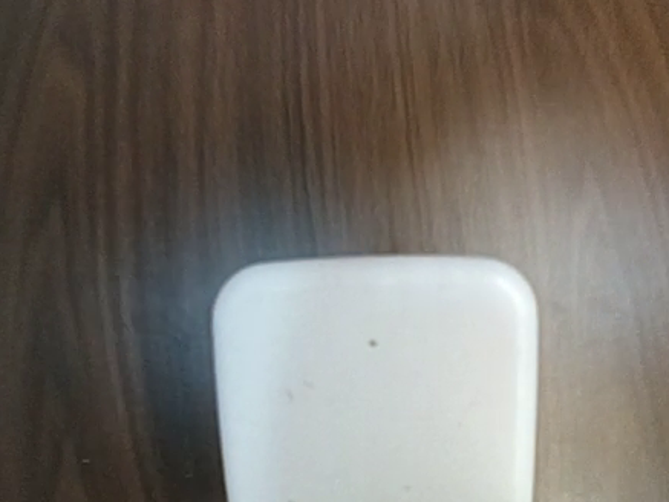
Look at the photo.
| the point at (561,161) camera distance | 16.7 cm |
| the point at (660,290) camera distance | 15.8 cm |
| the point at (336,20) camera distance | 17.6 cm |
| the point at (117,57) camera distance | 17.3 cm |
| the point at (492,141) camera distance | 16.7 cm |
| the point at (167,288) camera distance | 15.6 cm |
